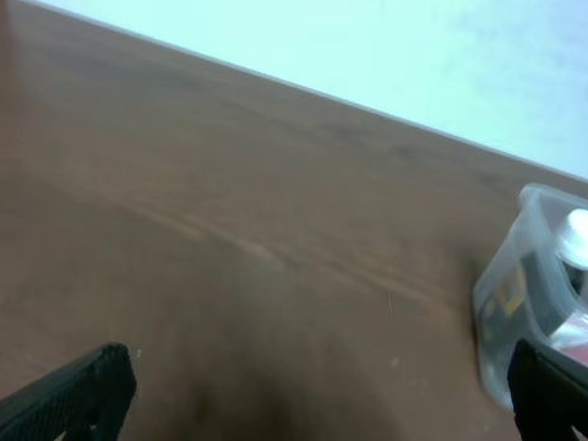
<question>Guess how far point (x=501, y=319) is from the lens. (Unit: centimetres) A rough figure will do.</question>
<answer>About 26 centimetres.</answer>
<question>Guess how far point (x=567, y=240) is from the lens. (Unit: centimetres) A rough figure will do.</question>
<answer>About 22 centimetres.</answer>
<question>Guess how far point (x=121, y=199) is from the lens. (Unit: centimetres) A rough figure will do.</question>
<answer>About 32 centimetres.</answer>
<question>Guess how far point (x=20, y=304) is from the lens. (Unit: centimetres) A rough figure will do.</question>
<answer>About 23 centimetres.</answer>
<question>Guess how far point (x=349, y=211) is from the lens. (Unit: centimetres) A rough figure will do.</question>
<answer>About 38 centimetres.</answer>
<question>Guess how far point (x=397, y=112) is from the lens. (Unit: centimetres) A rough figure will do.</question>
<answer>About 57 centimetres.</answer>
